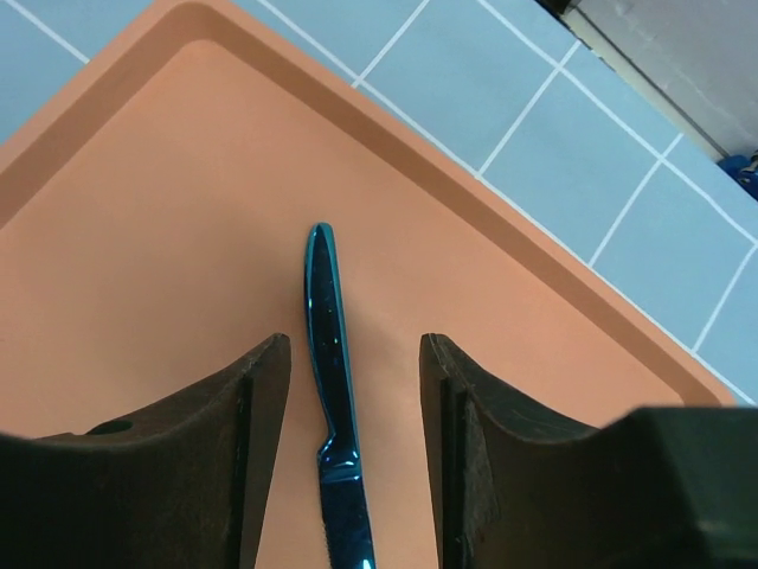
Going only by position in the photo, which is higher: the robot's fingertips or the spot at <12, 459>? the robot's fingertips
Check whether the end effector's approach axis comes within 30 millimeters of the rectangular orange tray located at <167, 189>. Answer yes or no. no
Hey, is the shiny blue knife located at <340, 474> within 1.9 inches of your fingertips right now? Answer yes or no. no
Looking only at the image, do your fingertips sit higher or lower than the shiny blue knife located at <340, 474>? higher
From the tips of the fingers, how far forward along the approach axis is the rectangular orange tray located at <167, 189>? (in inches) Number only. 3.4
